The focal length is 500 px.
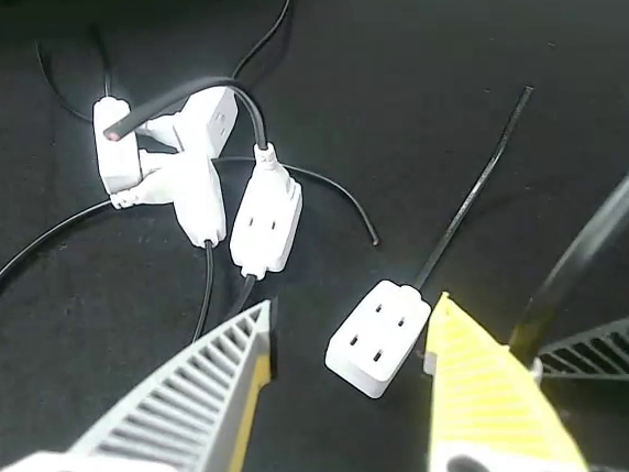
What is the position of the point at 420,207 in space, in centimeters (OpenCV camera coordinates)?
(6.0, -1.6, 28.3)

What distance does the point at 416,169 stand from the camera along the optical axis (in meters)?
0.297

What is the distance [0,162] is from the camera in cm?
30.0

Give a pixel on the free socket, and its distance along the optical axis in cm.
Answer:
(381, 336), 22.3 cm

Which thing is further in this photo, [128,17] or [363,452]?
[128,17]

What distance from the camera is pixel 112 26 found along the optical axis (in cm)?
36.8

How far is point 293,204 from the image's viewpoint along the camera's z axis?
0.263m

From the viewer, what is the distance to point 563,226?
0.909 feet

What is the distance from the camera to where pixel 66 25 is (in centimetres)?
36.9

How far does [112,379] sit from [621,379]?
0.203m

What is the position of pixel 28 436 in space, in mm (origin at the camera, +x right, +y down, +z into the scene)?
(-126, 88, 219)

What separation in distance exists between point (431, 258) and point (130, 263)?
0.159m

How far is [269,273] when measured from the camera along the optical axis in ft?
0.855

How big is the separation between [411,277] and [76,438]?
0.568 ft

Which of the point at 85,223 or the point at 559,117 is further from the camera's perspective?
the point at 559,117

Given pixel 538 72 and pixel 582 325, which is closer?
pixel 582 325

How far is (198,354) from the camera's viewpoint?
0.335ft

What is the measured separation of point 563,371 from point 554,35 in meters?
0.312
